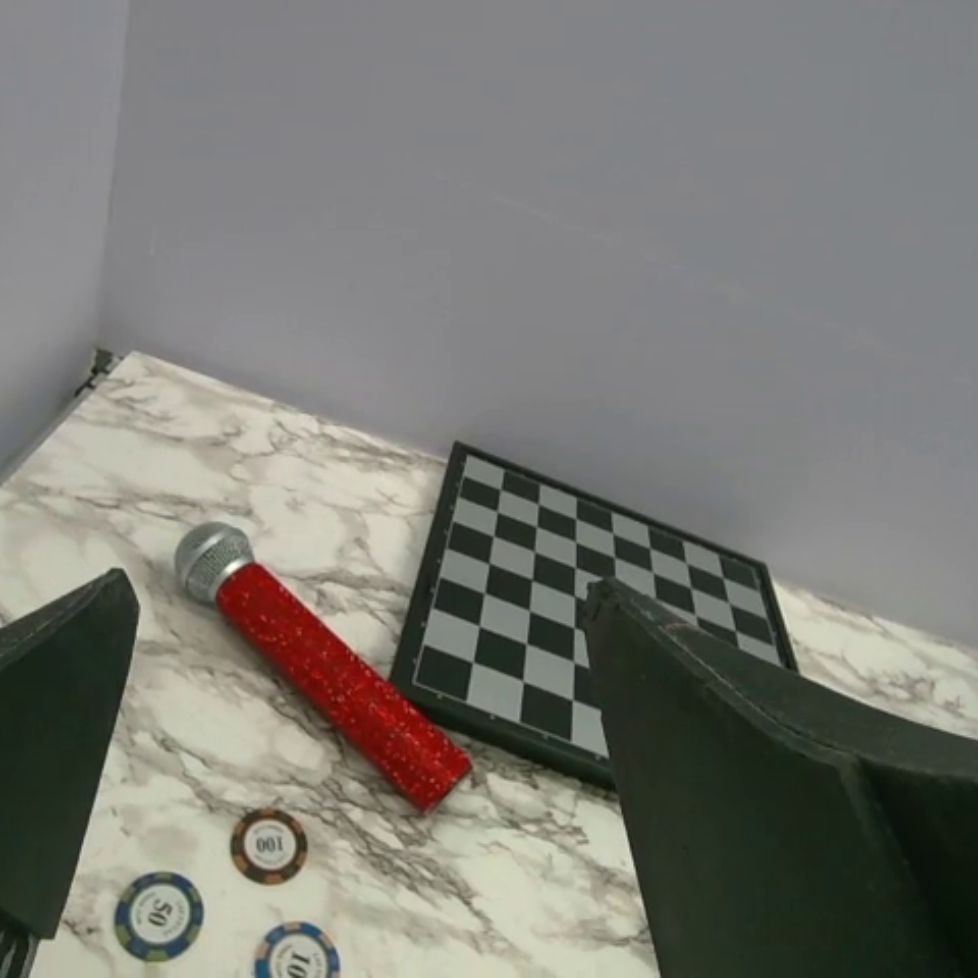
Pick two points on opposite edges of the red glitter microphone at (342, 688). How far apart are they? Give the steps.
Physical size ≈ 22.3 cm
Endpoints: (187, 533), (448, 794)
Apparent size = √((448 − 187)² + (794 − 533)²) = 369 px
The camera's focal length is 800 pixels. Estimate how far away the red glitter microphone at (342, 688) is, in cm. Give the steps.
Depth = focal length × physical size ÷ apparent size = 800 × 22.3 ÷ 369 = 48.3 cm
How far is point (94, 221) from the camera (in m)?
0.649
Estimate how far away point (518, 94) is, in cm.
58.3
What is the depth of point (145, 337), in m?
0.734
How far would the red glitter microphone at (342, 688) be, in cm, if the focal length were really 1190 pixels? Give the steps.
Depth = focal length × physical size ÷ apparent size = 1190 × 22.3 ÷ 369 = 71.9 cm
